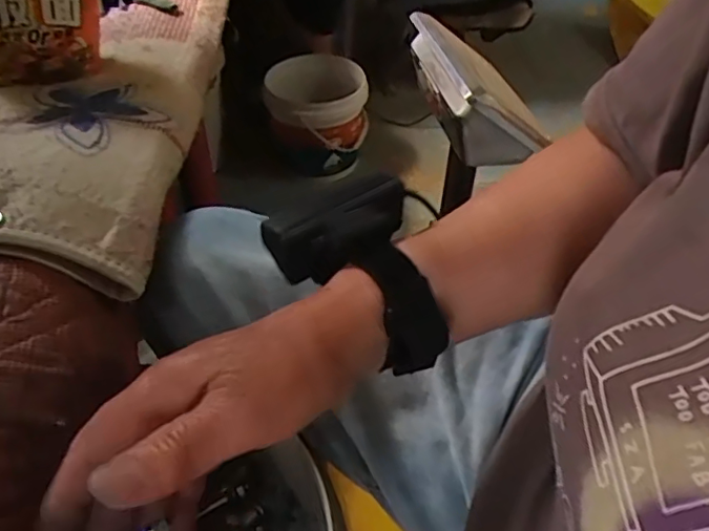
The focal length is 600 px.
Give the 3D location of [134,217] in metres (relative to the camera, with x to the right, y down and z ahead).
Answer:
(-0.145, -0.032, 0.386)

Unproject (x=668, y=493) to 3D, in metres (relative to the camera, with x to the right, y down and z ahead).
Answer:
(0.082, 0.060, 0.164)

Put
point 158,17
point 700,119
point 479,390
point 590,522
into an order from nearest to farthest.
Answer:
point 590,522
point 700,119
point 479,390
point 158,17

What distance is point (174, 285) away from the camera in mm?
403

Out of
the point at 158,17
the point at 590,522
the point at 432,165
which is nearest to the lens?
the point at 590,522

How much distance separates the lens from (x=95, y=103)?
470 mm

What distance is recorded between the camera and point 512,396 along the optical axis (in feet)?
1.18

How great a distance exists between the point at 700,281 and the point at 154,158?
35.4 cm

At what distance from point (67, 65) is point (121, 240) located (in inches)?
9.19

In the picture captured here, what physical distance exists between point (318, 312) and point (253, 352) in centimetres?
3.3

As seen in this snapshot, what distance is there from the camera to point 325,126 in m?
1.15

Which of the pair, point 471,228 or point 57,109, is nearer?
point 471,228

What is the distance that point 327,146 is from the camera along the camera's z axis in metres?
1.19

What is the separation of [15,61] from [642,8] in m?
1.55

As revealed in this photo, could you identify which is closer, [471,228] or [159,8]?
[471,228]

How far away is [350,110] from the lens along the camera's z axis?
1149 millimetres

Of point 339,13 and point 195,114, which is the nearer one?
point 195,114

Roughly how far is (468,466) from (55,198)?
29.9 cm

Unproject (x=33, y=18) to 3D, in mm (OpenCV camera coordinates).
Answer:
(-260, -201, 467)

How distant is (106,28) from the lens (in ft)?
2.06

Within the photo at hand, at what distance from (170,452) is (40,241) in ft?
0.67

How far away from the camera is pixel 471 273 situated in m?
0.28

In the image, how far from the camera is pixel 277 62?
3.956ft
